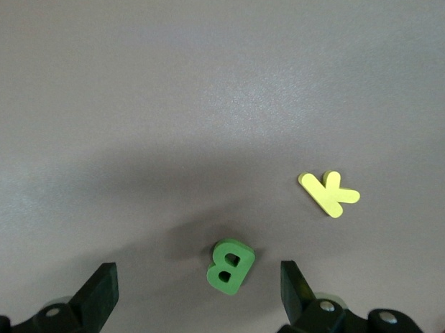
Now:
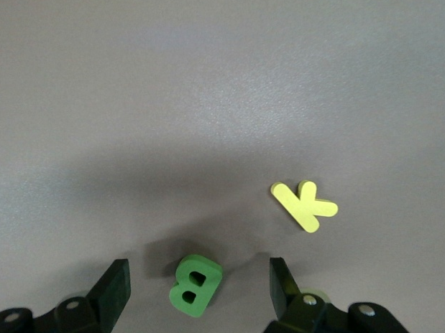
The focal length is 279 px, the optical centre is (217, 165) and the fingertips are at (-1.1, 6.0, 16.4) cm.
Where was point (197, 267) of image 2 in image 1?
[232, 249]
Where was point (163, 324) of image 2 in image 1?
[200, 301]
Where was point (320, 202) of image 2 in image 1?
[344, 190]
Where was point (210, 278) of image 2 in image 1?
[244, 259]
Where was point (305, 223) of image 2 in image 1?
[330, 209]
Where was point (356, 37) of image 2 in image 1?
[377, 40]
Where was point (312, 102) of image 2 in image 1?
[336, 99]
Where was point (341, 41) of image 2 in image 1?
[363, 43]
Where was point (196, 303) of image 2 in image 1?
[231, 282]
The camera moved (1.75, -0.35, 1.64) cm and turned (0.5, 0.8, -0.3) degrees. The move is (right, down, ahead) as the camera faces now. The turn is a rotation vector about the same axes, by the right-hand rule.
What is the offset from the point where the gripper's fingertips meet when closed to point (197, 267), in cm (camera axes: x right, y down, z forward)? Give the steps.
Match in image 1: (232, 249)
Lens distortion: small
With the camera's turn undone = (232, 249) rotated by (-0.5, -0.8, 0.3) degrees = (228, 252)
Parallax in x = 228 - 197 = 31 px
Pixels from centre = 228 - 217 = 11 px
Depth = (focal length × move right - pixels from centre × move ahead) / parallax = (279 × 1.75 - 11 × 1.64) / 31 = (488.25 - 18.04) / 31 = 470.21 / 31 = 15.2 cm
Right of the camera = (x - centre x) × depth / focal length = (197 - 217) × 15.2 / 279 = -1.1 cm
Down from the camera = (y - centre y) × depth / focal length = (267 - 165) × 15.2 / 279 = 5.6 cm
From the fingertips = (right, down, depth) - fingertips = (-1.1, 5.6, 15.2) - (-1.1, 6.0, 16.4) = (0.0, -0.4, -1.2) cm
Between the fingers? yes
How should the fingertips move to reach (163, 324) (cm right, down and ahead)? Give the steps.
Match in image 1: (200, 301)
Lens distortion: small
With the camera's turn undone = (200, 301) rotated by (-0.5, -0.8, 0.3) degrees = (195, 304)
Parallax in x = 195 - 163 = 32 px
Pixels from centre = 195 - 217 = -22 px
Depth = (focal length × move right - pixels from centre × move ahead) / parallax = (279 × 1.75 - (-22) × 1.64) / 32 = (488.25 - (-36.08)) / 32 = 524.33 / 32 = 16.4 cm
Right of the camera = (x - centre x) × depth / focal length = (163 - 217) × 16.4 / 279 = -3.2 cm
Down from the camera = (y - centre y) × depth / focal length = (324 - 165) × 16.4 / 279 = 9.3 cm
From the fingertips = (right, down, depth) - fingertips = (-3.2, 9.3, 16.4) - (-1.1, 6.0, 16.4) = (-2.1, 3.3, 0.0) cm
Between the fingers? no
